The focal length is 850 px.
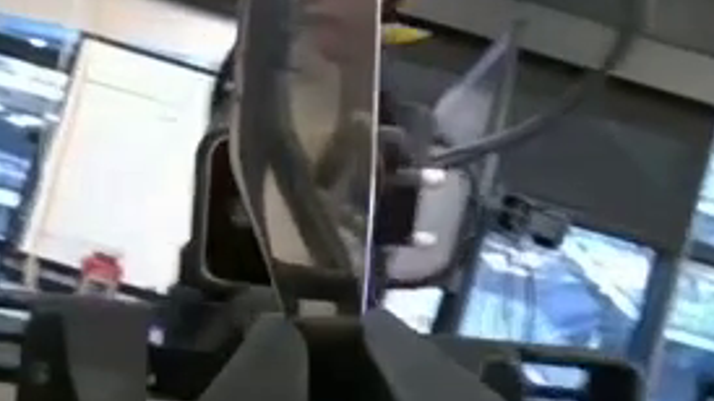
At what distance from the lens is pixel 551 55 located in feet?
10.21

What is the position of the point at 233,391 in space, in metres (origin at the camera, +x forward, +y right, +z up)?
(0.080, -0.012, -0.018)

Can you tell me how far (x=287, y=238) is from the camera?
0.348 ft

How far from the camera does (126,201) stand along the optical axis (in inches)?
112.47

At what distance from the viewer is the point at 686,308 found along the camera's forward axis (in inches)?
123.93

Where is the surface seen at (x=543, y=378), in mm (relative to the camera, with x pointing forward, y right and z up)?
(216, 45, -44)

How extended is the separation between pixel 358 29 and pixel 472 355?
0.375 feet

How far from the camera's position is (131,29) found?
2.92 meters

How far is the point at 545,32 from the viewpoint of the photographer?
3121 mm

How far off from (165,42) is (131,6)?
0.18m

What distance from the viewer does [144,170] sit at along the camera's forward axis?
287.5 centimetres

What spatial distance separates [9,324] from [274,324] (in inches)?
4.60

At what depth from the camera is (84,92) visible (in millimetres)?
2880

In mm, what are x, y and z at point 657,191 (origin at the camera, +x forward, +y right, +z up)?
(3203, 1061, 32)

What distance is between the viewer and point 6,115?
9.338ft
